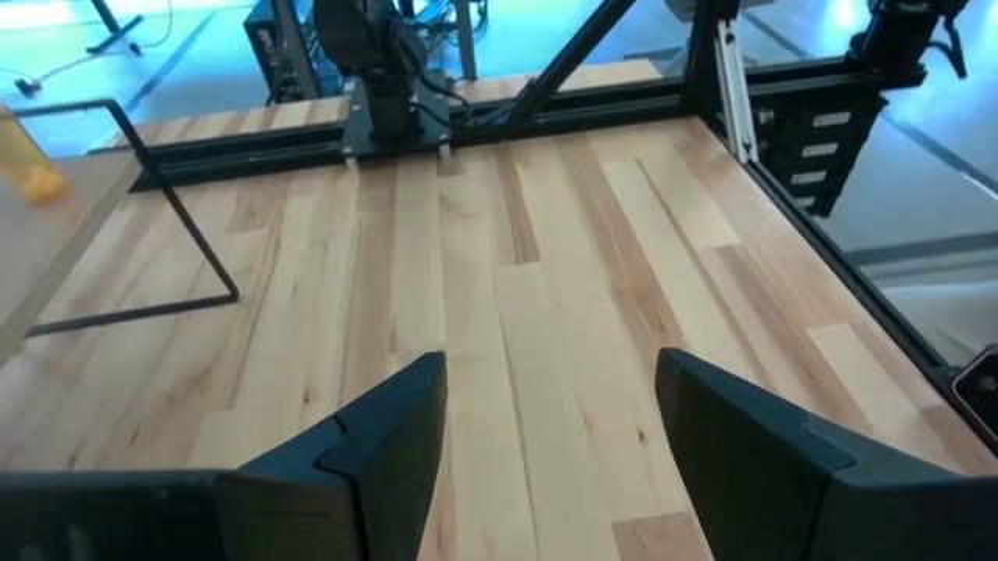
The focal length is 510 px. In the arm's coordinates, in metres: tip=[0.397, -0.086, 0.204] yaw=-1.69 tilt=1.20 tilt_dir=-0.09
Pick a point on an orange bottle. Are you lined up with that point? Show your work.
Orange bottle: at (28, 170)
Going straight down, the gripper lands: below the picture
Error right in the picture ≈ -0.288 m
Error up in the picture ≈ 0.189 m
Picture right, in the arm's axes = (cos(yaw), sin(yaw)) = (cos(-1.69), sin(-1.69)) = (-0.119, -0.993)
Picture up, in the arm's axes = (-sin(yaw), cos(yaw)) = (0.993, -0.119)
Move = error right × picture right + error up × picture up = -0.288 × (-0.119, -0.993) + 0.189 × (0.993, -0.119) = (0.222, 0.263) m
Goal = tip + move = (0.397, -0.086) + (0.222, 0.263) = (0.619, 0.177) m
Distance to move = √(0.222² + 0.263²) = 0.344 m
Lined up (within 0.02 m)? 0.344 ≥ 0.02, so no
